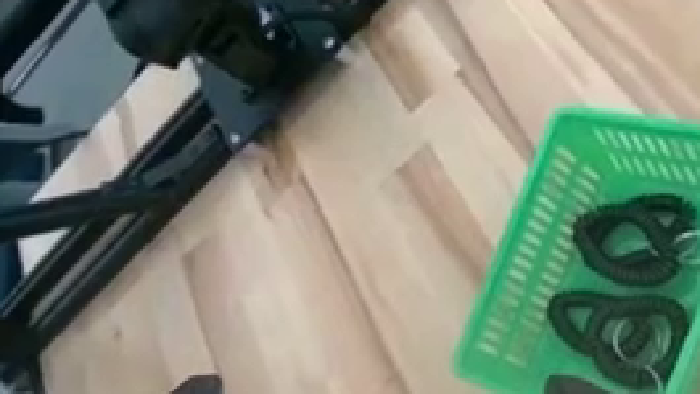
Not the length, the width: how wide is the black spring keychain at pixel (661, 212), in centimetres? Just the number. 5.4
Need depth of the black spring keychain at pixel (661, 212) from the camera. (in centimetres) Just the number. 44.7
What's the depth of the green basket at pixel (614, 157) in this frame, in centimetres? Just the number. 45.8
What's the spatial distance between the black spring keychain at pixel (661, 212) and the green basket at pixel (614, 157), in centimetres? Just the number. 3.9
